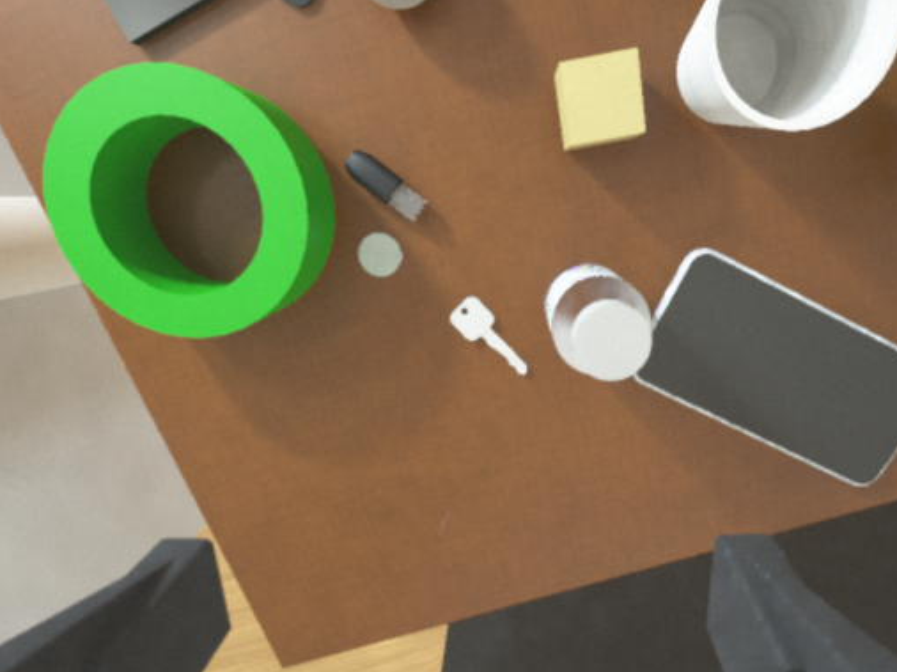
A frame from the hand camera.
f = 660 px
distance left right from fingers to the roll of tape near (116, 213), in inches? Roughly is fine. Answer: Left 7 in
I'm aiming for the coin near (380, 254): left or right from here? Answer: Left
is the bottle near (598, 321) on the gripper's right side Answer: Yes
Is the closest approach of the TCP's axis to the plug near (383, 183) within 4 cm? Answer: No
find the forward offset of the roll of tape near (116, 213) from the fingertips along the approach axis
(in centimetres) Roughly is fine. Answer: Approximately 24 cm
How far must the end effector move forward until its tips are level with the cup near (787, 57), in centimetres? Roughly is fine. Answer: Approximately 27 cm
